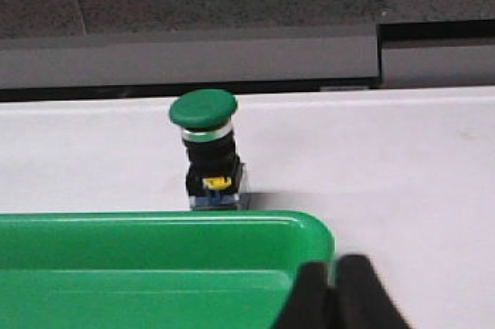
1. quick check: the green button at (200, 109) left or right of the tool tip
left
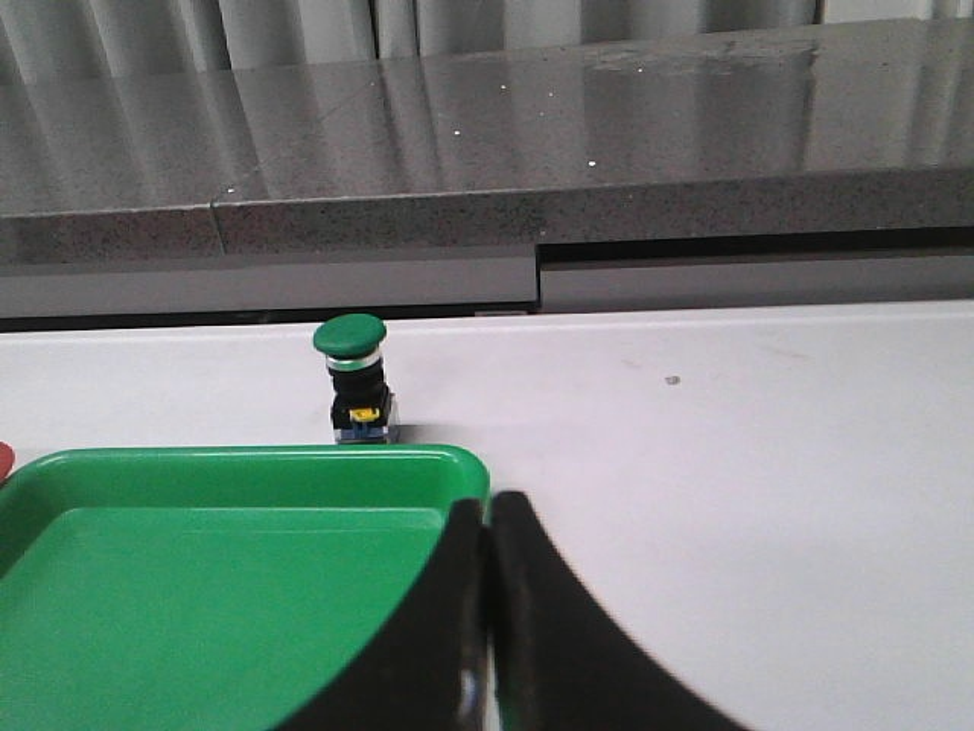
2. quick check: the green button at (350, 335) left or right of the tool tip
left
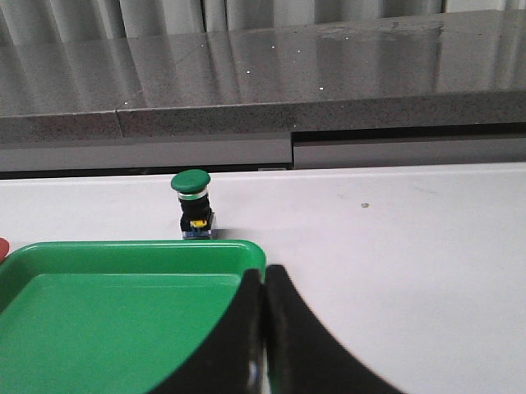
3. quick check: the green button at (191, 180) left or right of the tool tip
left
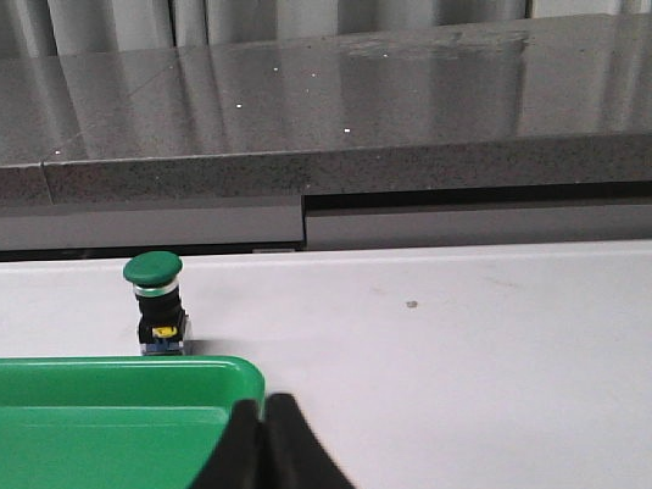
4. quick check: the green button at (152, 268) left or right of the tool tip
left
